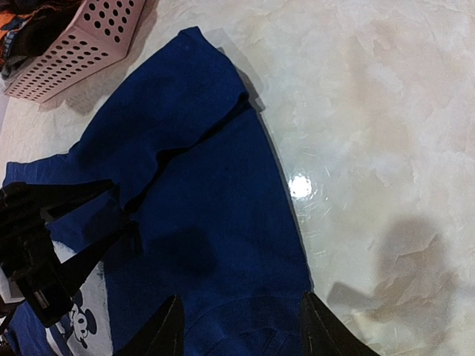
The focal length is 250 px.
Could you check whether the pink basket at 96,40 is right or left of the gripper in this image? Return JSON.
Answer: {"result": "left"}
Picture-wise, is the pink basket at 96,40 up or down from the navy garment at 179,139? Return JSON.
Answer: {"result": "up"}
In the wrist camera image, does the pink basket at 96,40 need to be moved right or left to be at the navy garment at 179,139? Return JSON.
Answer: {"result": "right"}
